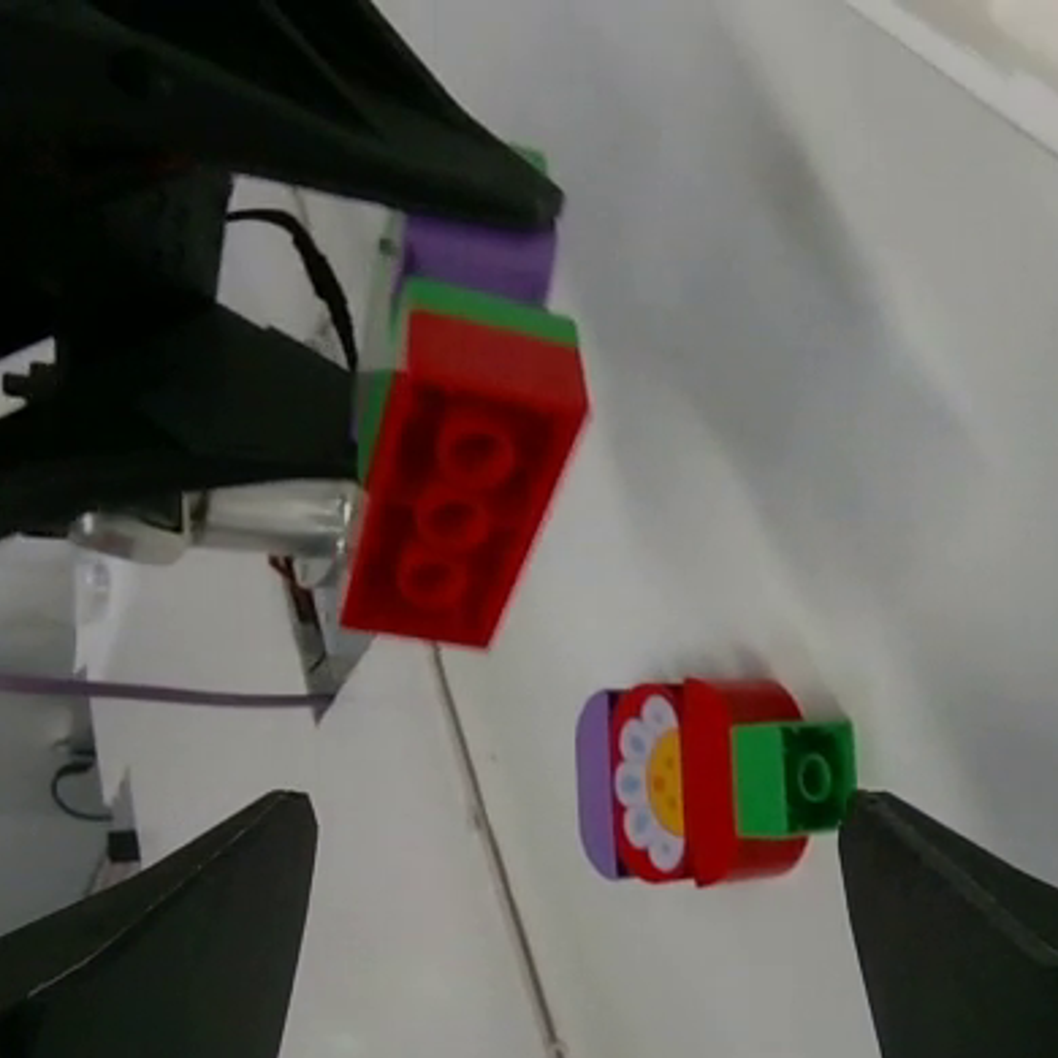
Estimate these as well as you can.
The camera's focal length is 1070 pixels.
Q1. Could you tell me whether the attached green brick near (796, 771) would fit into a gap 2 centimeters wide? Answer yes or no.
A1. no

Q2. I want the one farther from the camera, the attached green brick near (796, 771) or the purple brick near (505, 264). Tell me briefly.
A2. The farther one is the attached green brick.

